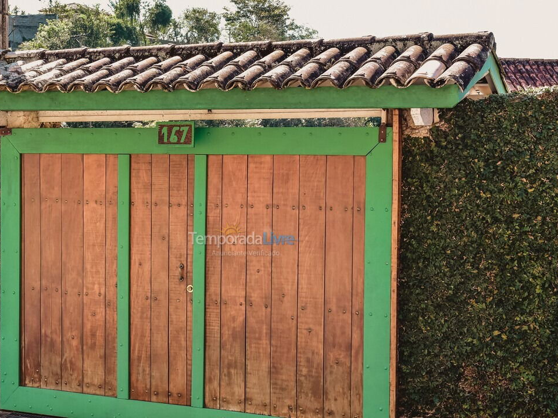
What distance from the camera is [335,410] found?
17.0ft

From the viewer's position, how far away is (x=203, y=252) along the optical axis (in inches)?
210

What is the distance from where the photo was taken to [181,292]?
5.42 meters

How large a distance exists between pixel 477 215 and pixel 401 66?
4.27ft

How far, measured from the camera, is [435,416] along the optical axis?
5.18 metres

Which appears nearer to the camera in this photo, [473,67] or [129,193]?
[473,67]

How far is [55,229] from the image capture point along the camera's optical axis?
5665 millimetres

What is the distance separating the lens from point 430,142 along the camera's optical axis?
16.4ft

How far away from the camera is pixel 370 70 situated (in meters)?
4.38

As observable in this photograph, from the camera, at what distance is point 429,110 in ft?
15.8

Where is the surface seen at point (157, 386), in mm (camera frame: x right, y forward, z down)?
(-1017, 5517, 1491)

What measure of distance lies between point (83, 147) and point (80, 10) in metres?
49.8

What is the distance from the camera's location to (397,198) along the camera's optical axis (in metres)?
4.96

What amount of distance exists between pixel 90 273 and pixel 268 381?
1.77 metres

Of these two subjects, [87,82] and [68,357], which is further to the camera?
[68,357]

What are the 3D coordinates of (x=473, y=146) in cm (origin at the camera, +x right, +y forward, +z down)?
(142, 491, -46)

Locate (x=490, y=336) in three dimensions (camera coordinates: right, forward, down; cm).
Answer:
(156, 500, 95)

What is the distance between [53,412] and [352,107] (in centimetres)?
374

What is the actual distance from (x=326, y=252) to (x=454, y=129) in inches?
51.9

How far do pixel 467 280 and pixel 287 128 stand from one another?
1755 mm
